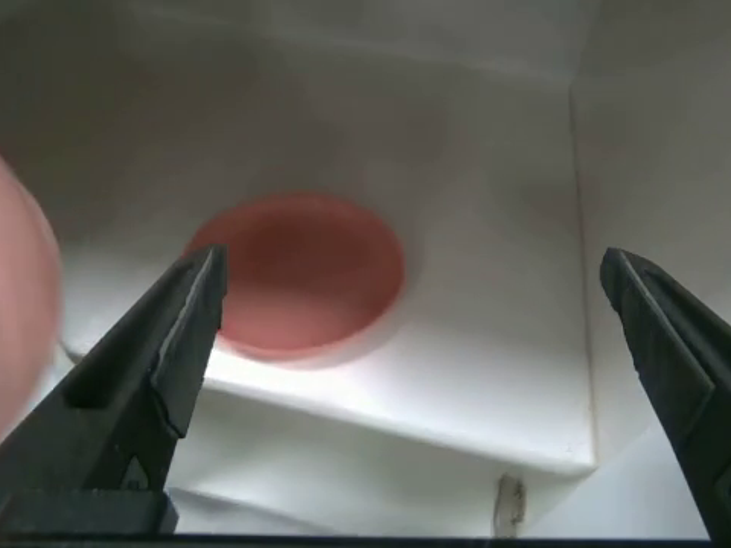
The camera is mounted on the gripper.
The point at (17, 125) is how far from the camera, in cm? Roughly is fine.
52 centimetres
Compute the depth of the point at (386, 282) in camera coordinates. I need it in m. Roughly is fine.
0.39 metres
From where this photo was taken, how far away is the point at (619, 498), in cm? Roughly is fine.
29 centimetres
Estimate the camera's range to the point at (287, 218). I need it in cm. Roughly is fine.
42 centimetres
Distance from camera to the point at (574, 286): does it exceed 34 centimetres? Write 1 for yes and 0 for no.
1
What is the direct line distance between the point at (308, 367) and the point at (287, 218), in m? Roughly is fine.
0.13 metres
